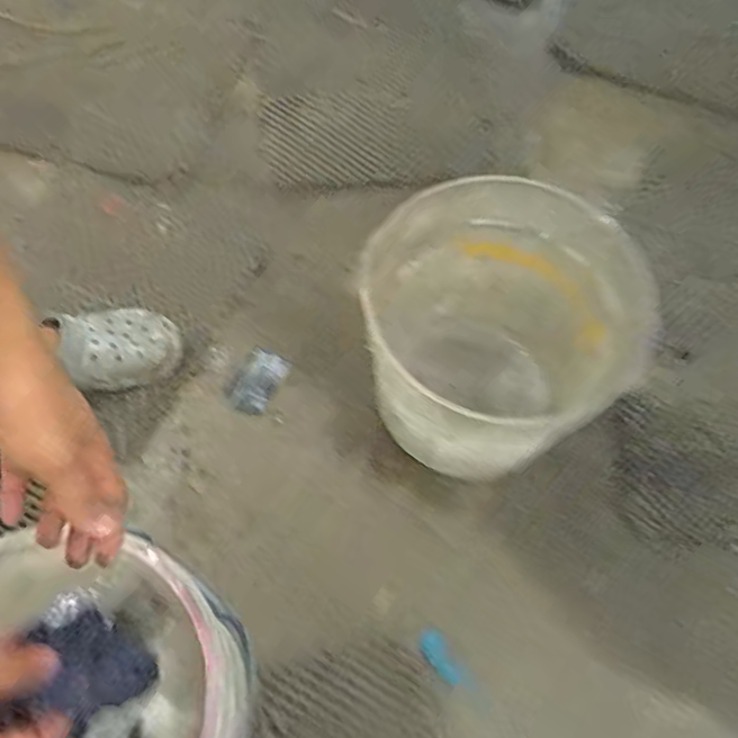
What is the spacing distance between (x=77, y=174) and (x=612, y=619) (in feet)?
3.587

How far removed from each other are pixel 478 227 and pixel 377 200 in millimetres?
280

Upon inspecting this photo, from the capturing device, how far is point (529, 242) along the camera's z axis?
836 millimetres

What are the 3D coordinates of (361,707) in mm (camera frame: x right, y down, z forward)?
(-9, 415, 787)

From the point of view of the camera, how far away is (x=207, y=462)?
93.4 centimetres

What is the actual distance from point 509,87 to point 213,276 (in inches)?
28.48

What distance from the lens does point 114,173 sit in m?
1.124

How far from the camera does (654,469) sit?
93.6cm

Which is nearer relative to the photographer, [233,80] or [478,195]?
[478,195]

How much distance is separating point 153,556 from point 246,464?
358 mm

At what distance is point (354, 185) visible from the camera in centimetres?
112.1

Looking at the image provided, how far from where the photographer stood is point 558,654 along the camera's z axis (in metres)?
0.809

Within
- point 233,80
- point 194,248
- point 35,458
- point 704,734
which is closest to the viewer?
point 35,458

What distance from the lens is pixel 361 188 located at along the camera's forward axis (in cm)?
111.4

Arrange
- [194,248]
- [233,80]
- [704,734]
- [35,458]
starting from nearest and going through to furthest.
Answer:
[35,458]
[704,734]
[194,248]
[233,80]

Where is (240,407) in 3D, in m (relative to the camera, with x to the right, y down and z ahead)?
(-0.193, 0.058, 0.961)

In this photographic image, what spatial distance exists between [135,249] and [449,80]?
0.731 meters

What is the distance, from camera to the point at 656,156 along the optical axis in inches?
44.98

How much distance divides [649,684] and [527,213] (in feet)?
2.000

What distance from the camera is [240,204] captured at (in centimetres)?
111.2

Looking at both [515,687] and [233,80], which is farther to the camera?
[233,80]

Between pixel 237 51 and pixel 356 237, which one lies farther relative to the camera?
pixel 237 51

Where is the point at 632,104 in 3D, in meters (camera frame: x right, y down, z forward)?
(0.497, -0.500, 1.210)
